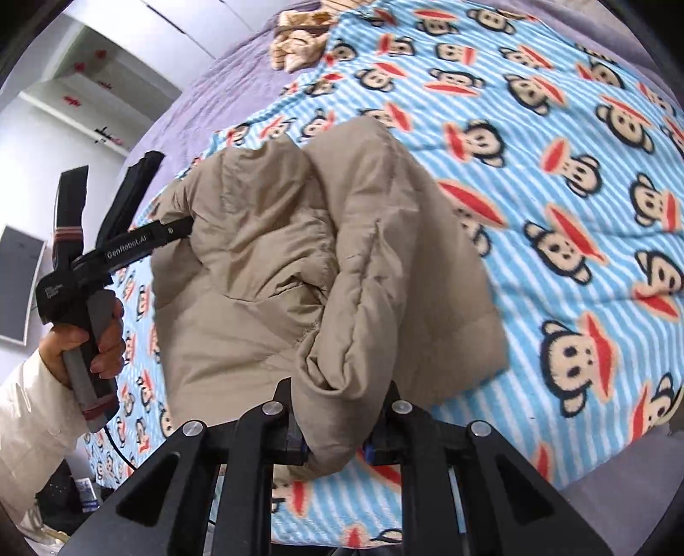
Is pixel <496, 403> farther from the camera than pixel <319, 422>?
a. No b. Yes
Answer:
b. Yes
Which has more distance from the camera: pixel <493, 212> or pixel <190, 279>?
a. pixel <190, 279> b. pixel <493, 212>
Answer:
b. pixel <493, 212>
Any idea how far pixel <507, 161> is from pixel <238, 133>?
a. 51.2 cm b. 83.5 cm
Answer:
a. 51.2 cm
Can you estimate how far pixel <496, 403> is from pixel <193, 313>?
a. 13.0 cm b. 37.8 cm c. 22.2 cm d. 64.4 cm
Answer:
c. 22.2 cm
